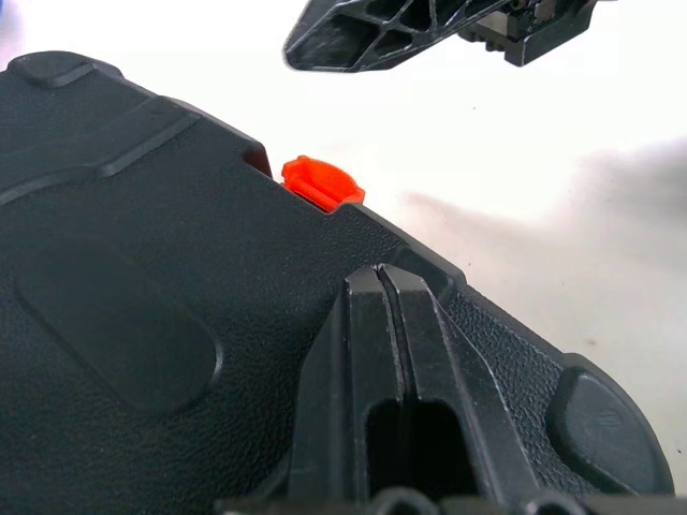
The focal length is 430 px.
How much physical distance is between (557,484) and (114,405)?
9.1cm

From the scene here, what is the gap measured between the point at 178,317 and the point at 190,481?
3.7cm

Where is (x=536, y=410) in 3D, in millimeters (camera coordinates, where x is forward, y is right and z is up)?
(93, 43, -34)

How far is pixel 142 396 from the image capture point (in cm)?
8.7

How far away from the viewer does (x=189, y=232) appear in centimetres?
11.8

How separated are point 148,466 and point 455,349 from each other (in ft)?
0.200

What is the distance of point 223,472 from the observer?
0.079m

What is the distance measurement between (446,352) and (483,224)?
5.00 inches

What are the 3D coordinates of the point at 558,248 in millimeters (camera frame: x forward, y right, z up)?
(175, 90, 4)

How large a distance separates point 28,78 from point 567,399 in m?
0.203

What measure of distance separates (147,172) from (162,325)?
0.058 meters

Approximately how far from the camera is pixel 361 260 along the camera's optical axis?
0.381 feet

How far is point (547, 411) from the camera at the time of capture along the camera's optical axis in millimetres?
93

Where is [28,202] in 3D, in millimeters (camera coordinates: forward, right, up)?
(120, -90, 16)

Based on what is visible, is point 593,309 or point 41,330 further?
point 593,309

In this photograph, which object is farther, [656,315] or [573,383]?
[656,315]

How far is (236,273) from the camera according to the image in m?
0.111

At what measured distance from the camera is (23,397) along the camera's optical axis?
85mm

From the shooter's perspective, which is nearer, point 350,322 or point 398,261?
point 350,322

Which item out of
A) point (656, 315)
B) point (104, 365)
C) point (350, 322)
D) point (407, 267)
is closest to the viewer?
point (350, 322)

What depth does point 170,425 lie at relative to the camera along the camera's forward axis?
84 millimetres

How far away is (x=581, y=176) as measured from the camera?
200 millimetres

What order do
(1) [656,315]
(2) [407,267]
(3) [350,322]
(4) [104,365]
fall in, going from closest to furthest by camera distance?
(3) [350,322] → (4) [104,365] → (2) [407,267] → (1) [656,315]
